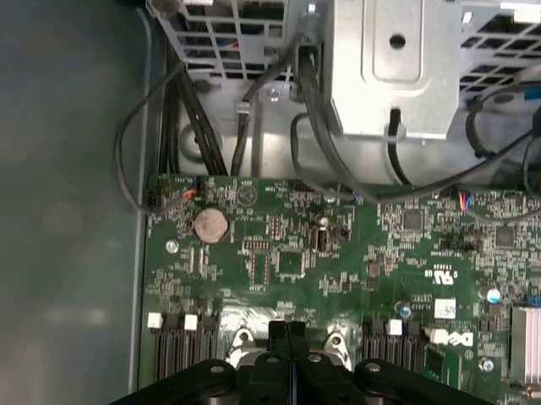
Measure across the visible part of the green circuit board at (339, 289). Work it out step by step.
True size ≈ 23.5 cm
Endpoints: (143, 279), (527, 299)
Size in pixels = √((527 − 143)² + (299 − 279)²) = 385 px
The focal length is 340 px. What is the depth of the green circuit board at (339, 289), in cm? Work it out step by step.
Depth = focal length × true size ÷ size in pixels = 340 × 23.5 ÷ 385 = 20.8 cm
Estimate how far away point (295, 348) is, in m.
0.125
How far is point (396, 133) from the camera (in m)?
0.126
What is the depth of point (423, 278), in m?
0.204
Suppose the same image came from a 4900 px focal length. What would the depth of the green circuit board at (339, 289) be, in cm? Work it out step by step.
Depth = focal length × true size ÷ size in pixels = 4900 × 23.5 ÷ 385 = 299.1 cm
